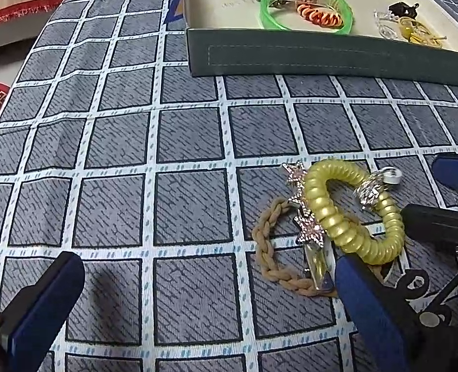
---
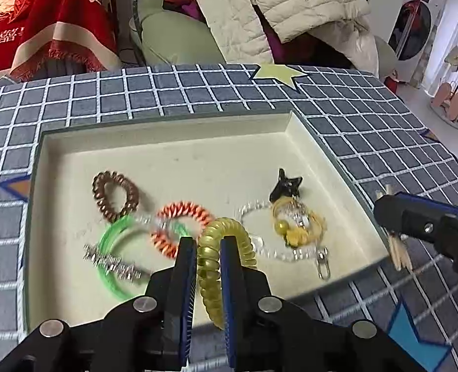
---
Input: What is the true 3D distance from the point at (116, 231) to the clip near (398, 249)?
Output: 197 millimeters or so.
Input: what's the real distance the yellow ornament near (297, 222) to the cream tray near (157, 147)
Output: The distance is about 165 millimeters.
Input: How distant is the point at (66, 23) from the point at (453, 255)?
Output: Somewhere around 925 millimeters.
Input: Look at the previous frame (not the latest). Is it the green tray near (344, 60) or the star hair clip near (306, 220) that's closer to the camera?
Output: I'd say the star hair clip.
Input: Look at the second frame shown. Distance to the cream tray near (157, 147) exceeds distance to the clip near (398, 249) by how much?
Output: Roughly 161 millimeters.
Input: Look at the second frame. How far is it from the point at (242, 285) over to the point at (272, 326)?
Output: Close to 18 millimeters.
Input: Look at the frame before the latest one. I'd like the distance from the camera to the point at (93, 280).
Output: Looks like 116 millimeters.
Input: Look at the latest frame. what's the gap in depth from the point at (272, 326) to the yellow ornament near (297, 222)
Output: by 200 millimeters
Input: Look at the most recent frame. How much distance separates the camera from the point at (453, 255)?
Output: It's about 105 millimeters away.
